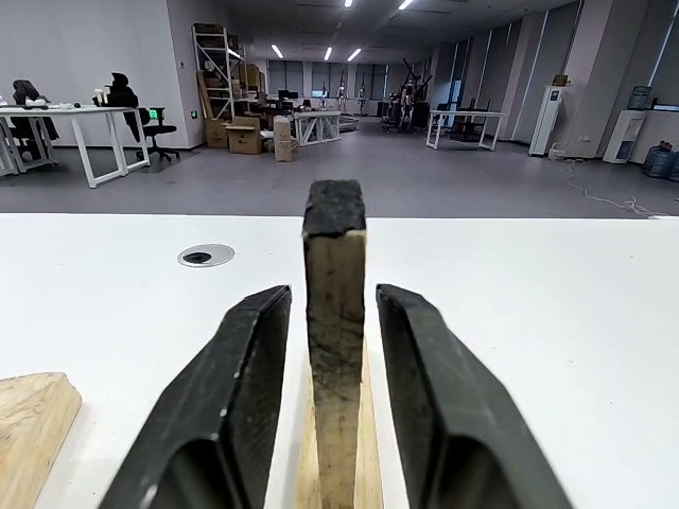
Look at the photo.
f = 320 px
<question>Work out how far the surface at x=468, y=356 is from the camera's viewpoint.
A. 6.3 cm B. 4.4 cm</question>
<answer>A.</answer>
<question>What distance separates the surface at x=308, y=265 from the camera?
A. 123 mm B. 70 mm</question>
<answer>B.</answer>
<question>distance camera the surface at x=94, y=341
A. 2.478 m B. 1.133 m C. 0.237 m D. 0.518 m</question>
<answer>C.</answer>
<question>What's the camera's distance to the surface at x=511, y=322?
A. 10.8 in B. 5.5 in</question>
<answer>A.</answer>
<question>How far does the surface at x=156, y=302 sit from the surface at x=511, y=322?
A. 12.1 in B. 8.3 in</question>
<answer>A.</answer>
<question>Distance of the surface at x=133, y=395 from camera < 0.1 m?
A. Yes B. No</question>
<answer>B.</answer>
